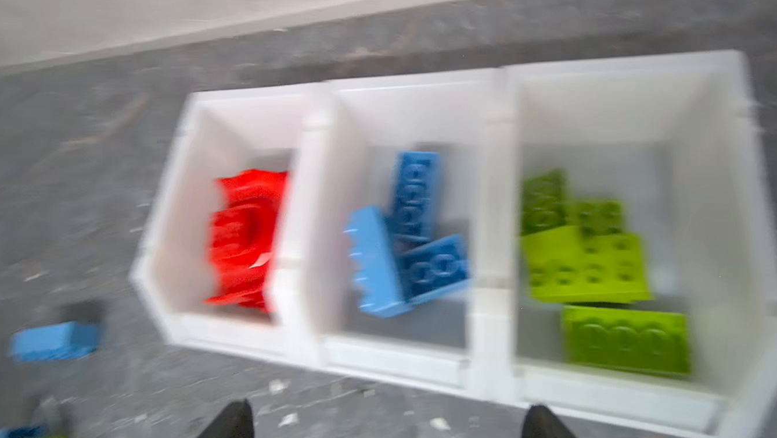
Query: Seen from the camera, is the motion right or left when the hand shifts sideways from where the blue lego at [383, 298] is to where the blue brick at [69, 339] is?
[A] left
[B] right
Result: [A]
Query: Is the lime green brick at [623, 339] lost if only the right half of the frame is kept?
[A] yes
[B] no
Result: [B]
Query: Assuming the blue brick at [69, 339] and the lime green brick at [623, 339] were identical in real size, which would cover fewer pixels, the lime green brick at [623, 339] or the blue brick at [69, 339]?
[A] the lime green brick
[B] the blue brick
Result: [B]
Query: Starting at the blue brick at [69, 339] in the picture, which horizontal direction leads toward the blue lego at [383, 298], left or right?
[A] right
[B] left
Result: [A]
